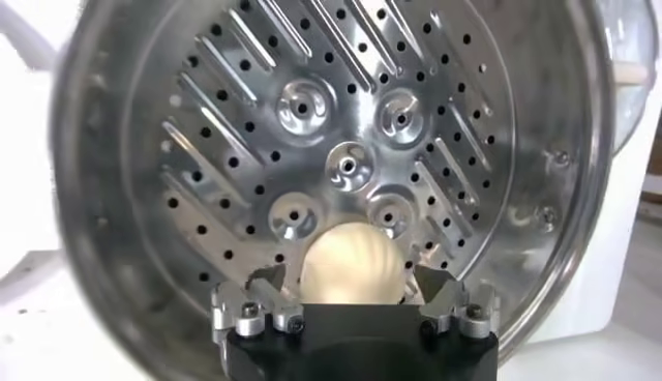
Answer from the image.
Operator: Which sits in front relative to the camera, the spot at pixel column 519, row 298 or the spot at pixel column 46, row 71?
Robot: The spot at pixel column 519, row 298
Operator: Farther one, the spot at pixel column 299, row 335 or the spot at pixel column 529, row 300?
Robot: The spot at pixel column 529, row 300
Operator: please estimate depth for the spot at pixel column 545, row 150
I need it in metres.
Robot: About 0.247 m
Operator: what is distance between the spot at pixel column 529, row 300 and the spot at pixel column 299, row 335
I need it in metres.
Robot: About 0.175 m
